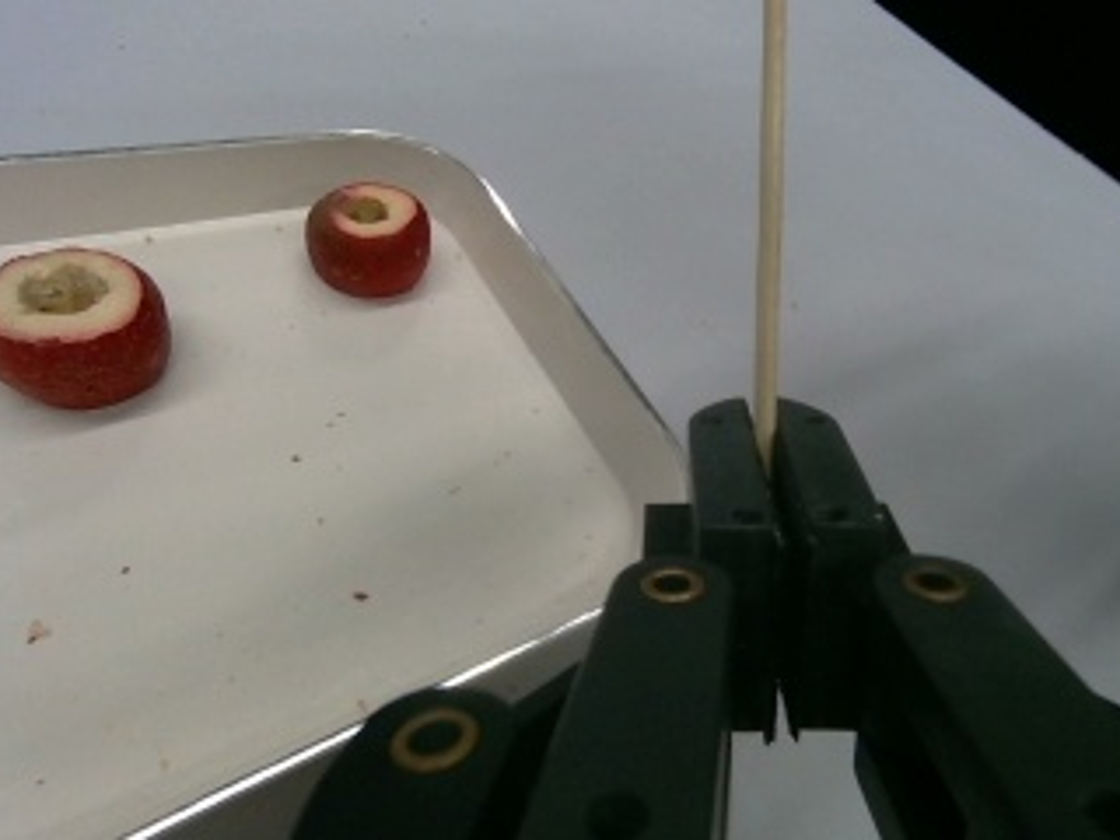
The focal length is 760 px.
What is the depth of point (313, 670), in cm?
13.1
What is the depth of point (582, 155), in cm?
26.2
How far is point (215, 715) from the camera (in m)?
0.123
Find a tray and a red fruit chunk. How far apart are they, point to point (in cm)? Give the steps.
Tray: at (246, 551), depth ≈ 14.1 cm
Red fruit chunk: at (64, 313), depth ≈ 14.3 cm
Difference across the image ≈ 5.7 cm
Depth difference = 14.3 - 14.1 = 0.2 cm
Straight-line distance = sqrt(difference across the image^2 + depth difference^2) = sqrt(5.7^2 + 0.2^2) = 5.7 cm
